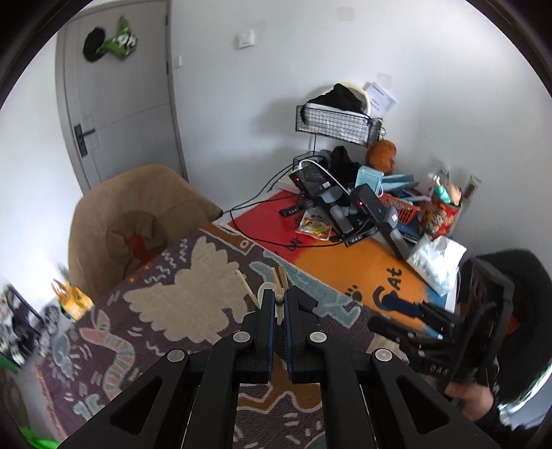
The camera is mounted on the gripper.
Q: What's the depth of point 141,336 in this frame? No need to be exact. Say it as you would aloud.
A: thirty-two centimetres
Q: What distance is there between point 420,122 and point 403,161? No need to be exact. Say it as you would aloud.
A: sixteen centimetres
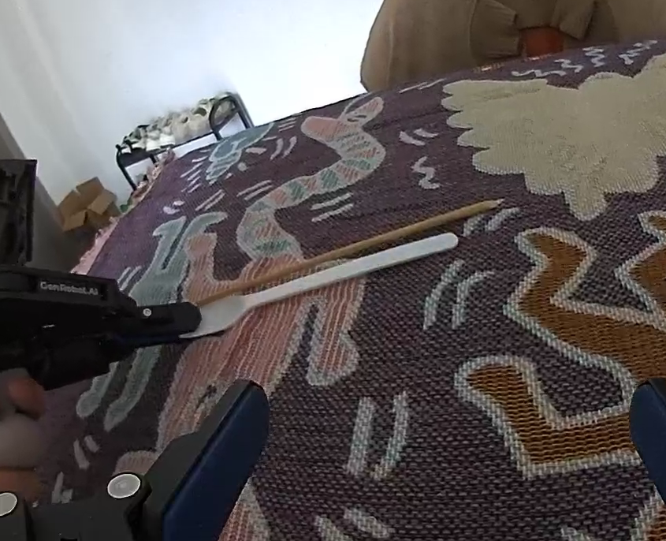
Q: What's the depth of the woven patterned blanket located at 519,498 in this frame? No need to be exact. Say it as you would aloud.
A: fifteen centimetres
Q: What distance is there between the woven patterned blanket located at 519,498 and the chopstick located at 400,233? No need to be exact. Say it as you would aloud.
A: seventeen centimetres
